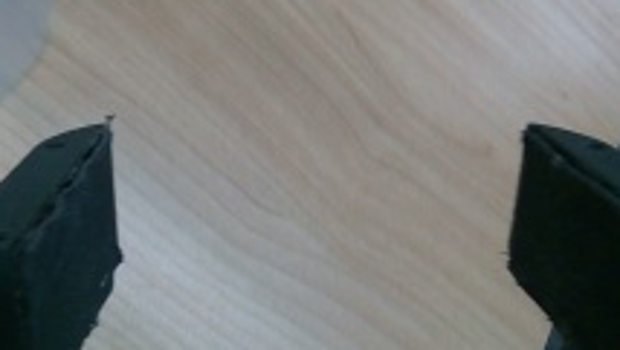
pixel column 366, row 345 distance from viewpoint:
10.0 in
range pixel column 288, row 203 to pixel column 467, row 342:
3.8 in
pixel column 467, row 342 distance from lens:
10.8 in
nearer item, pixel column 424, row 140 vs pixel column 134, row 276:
pixel column 134, row 276
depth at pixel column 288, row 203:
10.0 in
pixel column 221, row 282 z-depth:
9.2 in
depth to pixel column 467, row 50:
12.5 in
